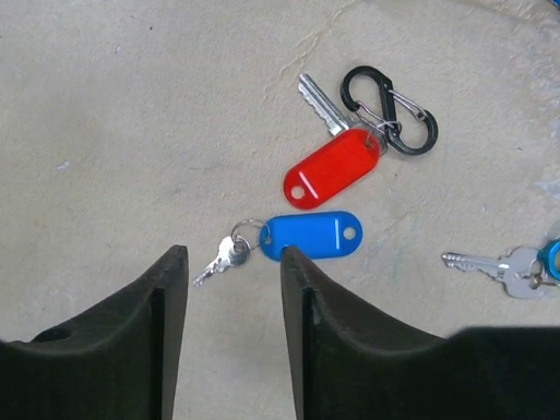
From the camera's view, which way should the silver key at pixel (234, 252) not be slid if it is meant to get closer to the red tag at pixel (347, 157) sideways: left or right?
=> left
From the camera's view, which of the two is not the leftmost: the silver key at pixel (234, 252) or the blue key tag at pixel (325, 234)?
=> the blue key tag
